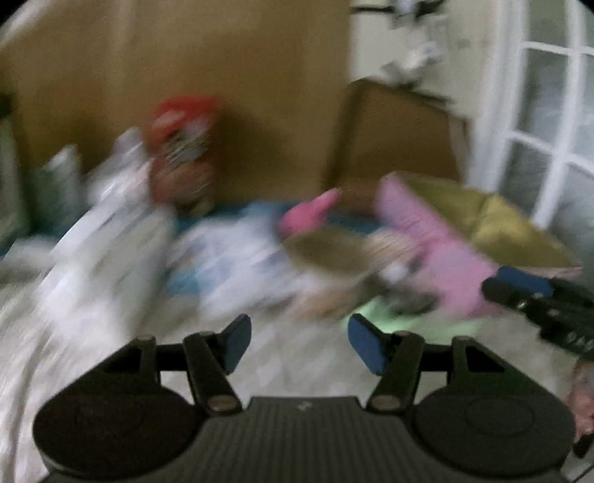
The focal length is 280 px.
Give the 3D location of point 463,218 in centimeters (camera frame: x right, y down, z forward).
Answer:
(34.1, -8.0, 51.9)

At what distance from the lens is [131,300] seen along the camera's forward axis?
8.54 inches

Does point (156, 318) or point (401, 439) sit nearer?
point (401, 439)

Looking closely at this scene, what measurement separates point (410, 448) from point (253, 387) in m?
0.165

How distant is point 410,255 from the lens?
1.050 ft

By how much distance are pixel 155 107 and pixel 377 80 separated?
400 millimetres

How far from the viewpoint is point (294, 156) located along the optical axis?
0.476m

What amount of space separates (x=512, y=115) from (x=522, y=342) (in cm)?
52.9

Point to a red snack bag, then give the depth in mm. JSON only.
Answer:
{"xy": [182, 149], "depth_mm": 325}

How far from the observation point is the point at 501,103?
1.508 ft

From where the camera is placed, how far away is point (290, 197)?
0.518m

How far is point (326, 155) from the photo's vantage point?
0.487m

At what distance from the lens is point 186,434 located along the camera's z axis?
0.046 metres

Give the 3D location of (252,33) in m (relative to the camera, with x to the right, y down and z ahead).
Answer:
(-0.083, -0.357, 0.333)

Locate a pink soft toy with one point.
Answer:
(312, 214)

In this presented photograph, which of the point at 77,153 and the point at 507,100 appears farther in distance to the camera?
the point at 507,100

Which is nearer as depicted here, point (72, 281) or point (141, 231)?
point (72, 281)

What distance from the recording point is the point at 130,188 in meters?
0.340

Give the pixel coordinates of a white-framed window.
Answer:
[550, 130]

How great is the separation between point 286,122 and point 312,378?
40.4 cm
